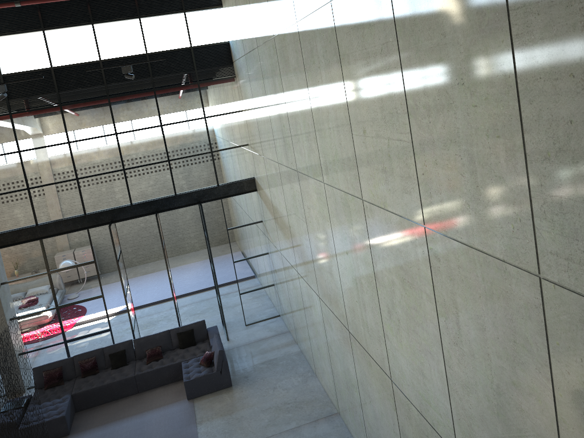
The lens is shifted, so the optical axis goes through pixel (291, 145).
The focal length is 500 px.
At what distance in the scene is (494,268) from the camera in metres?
3.59

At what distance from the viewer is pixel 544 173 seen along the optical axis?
9.60 ft

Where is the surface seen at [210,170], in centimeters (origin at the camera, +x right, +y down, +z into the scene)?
(-208, 62, 1273)

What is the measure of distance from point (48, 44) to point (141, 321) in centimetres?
820

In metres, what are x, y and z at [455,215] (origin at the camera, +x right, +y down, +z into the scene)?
(1.29, 0.55, 3.96)

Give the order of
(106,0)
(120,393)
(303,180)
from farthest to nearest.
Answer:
(106,0)
(120,393)
(303,180)

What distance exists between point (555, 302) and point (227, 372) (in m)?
8.89

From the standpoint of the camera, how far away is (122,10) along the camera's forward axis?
39.1 feet

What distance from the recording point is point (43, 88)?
38.0 feet

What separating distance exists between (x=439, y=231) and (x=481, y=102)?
1.35m

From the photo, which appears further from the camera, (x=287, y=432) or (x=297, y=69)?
(x=287, y=432)

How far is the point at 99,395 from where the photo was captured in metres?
10.7

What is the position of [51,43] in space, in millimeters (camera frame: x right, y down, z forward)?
(-5570, -2364, 11568)

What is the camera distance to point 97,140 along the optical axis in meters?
12.0

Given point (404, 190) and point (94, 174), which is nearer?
point (404, 190)

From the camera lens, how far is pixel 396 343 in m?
5.71

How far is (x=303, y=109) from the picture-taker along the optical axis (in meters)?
7.44

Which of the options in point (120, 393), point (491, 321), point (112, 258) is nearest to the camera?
point (491, 321)

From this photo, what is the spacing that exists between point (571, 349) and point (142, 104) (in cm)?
1085

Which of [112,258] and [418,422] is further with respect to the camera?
[112,258]

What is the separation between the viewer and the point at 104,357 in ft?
37.5

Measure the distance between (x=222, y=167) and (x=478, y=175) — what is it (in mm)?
9770

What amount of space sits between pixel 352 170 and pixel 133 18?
27.0 feet
